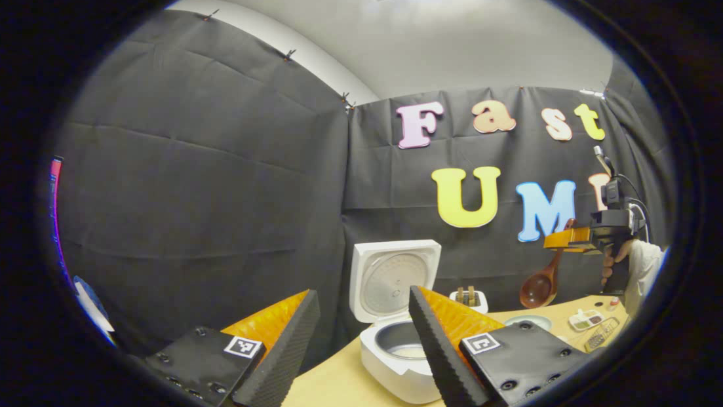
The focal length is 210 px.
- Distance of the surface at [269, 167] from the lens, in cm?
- 81cm.
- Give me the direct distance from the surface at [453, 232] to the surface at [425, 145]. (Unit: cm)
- 56cm.
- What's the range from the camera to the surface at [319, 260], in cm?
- 103cm.
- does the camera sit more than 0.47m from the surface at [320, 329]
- Yes.
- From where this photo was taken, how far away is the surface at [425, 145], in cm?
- 109cm.
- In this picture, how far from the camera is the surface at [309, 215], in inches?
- 40in.
